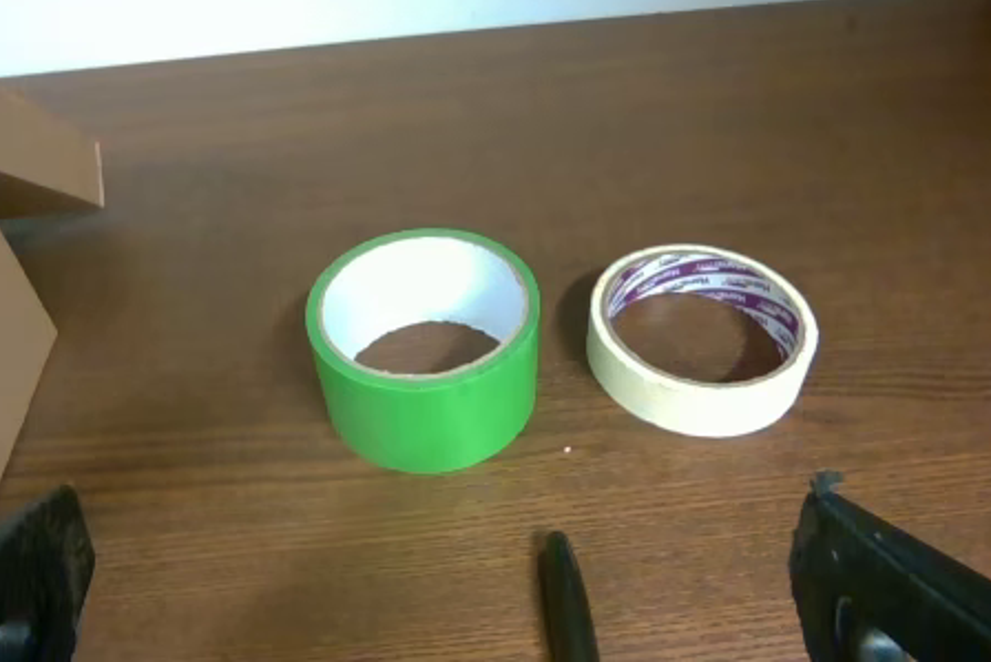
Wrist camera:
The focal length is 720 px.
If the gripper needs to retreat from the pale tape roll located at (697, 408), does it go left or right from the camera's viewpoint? left
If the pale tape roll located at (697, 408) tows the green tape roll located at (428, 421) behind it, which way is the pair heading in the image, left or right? right
